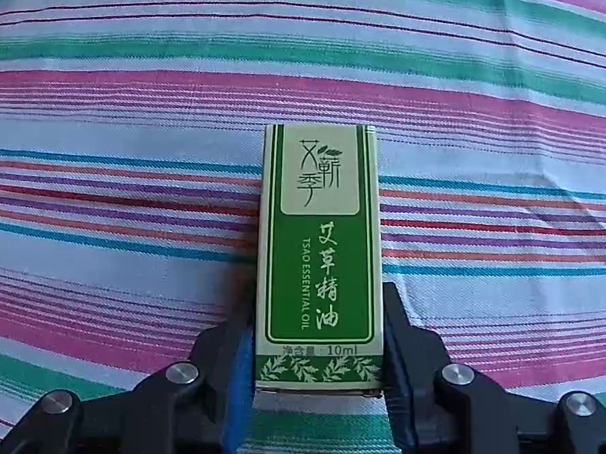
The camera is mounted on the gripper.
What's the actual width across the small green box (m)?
0.030 m
